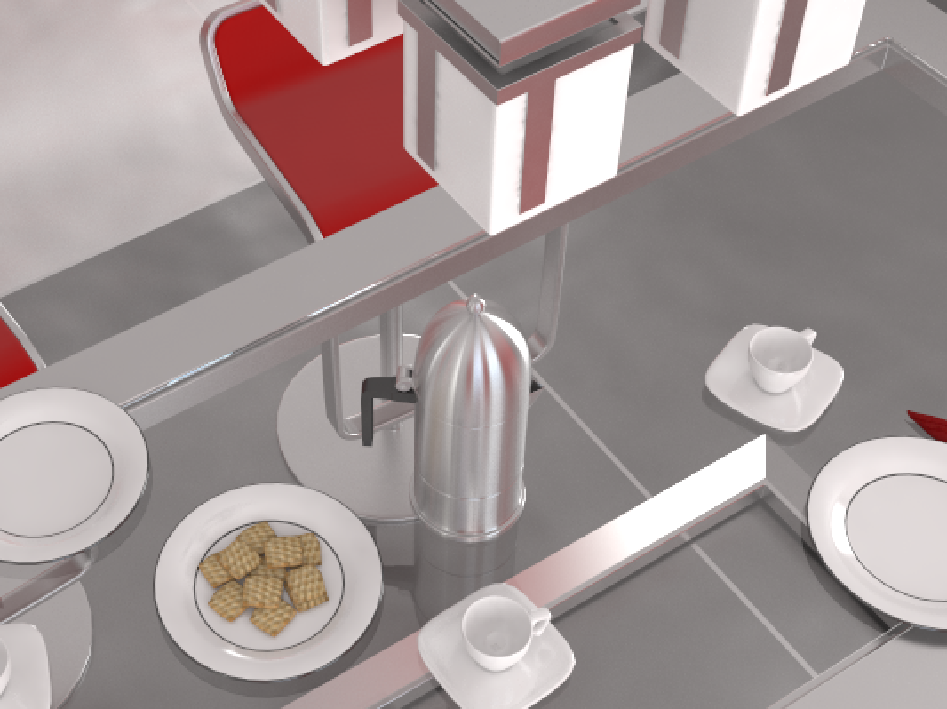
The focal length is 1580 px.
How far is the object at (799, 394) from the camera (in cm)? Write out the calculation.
Edge pixels: (732, 338), (824, 412)
Physical size: about 12.1 cm
Size in the image = sqrt((824 - 732)^2 + (412 - 338)^2) = 118 px
Depth = focal length * physical size / size in the image = 1580 * 12.1 / 118 = 162.0 cm
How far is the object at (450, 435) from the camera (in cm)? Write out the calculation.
Edge pixels: (475, 294), (475, 541)
Physical size: about 22.5 cm
Size in the image = 541 - 294 = 247 px
Depth = focal length * physical size / size in the image = 1580 * 22.5 / 247 = 143.9 cm
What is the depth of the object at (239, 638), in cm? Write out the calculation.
Edge pixels: (155, 583), (383, 583)
Physical size: about 21.4 cm
Size in the image = 383 - 155 = 228 px
Depth = focal length * physical size / size in the image = 1580 * 21.4 / 228 = 148.3 cm
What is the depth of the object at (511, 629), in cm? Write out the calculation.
Edge pixels: (461, 624), (549, 624)
Physical size: about 7.8 cm
Size in the image = 549 - 461 = 88 px
Depth = focal length * physical size / size in the image = 1580 * 7.8 / 88 = 140.0 cm
